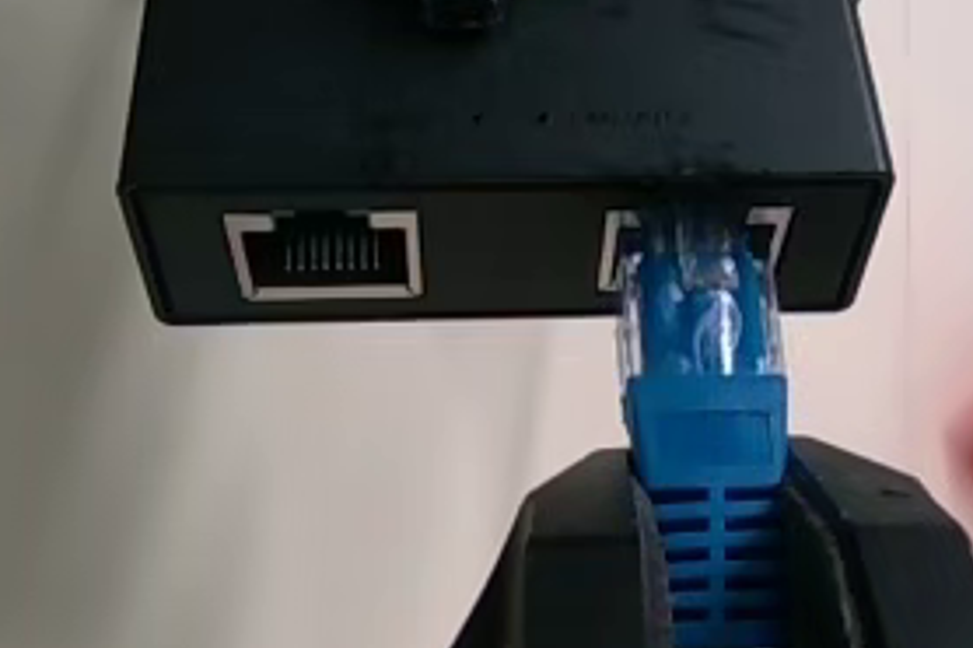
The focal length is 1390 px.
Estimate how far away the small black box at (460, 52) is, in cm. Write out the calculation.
Physical span ≈ 6.0 cm
Edge pixels: (141, 52), (862, 52)
Span in pixels = 862 - 141 = 721 px
Depth = focal length * physical span / span in pixels = 1390 * 6.0 / 721 = 11.6 cm
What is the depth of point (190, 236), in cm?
11.3
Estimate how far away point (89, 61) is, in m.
0.263
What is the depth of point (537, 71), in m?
0.112
